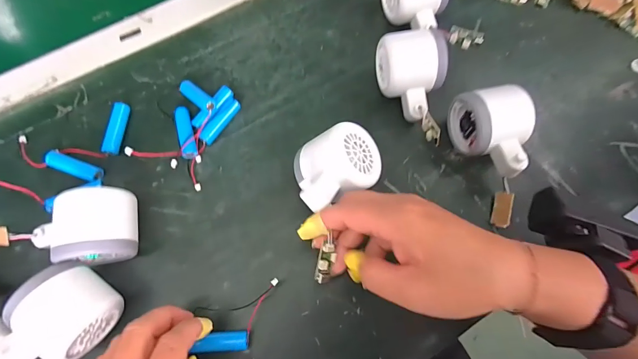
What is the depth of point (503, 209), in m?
0.310
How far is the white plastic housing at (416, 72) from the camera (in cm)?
32.4
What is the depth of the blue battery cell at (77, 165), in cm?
31.4
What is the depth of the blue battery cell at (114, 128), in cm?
32.7
